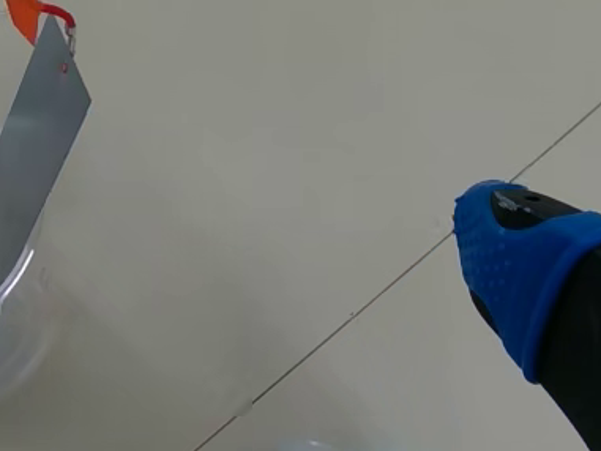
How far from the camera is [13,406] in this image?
0.24 meters

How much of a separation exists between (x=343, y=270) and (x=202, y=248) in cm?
6.4

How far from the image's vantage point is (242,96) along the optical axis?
32.1cm

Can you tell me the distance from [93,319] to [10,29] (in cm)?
17.3

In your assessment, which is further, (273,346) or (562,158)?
(562,158)

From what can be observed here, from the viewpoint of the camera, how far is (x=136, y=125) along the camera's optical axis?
30.5 centimetres

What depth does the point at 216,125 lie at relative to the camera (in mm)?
311

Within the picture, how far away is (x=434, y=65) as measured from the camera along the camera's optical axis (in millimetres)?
346

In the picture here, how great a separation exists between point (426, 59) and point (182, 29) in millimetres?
139

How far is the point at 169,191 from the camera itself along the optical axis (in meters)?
0.29

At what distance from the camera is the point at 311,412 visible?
252 mm

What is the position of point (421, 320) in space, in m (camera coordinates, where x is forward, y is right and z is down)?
(0.276, 0.052, 0.041)

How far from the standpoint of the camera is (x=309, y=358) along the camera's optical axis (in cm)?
26.2

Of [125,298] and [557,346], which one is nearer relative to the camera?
[557,346]

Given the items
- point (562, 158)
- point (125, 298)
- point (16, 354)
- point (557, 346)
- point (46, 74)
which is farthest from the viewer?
point (562, 158)

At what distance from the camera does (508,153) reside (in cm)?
32.3

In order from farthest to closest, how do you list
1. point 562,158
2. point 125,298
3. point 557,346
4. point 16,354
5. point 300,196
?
point 562,158 > point 300,196 > point 125,298 > point 16,354 > point 557,346

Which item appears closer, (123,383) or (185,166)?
(123,383)

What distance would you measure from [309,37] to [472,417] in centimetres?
21.3

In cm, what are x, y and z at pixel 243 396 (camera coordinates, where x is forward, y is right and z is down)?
(25.1, -2.3, 6.8)

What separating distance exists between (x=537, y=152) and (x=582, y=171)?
2.4 cm

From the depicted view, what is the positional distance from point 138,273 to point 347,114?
0.445 ft

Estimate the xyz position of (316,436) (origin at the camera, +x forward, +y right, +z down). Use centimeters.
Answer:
(24.8, 0.6, 8.2)
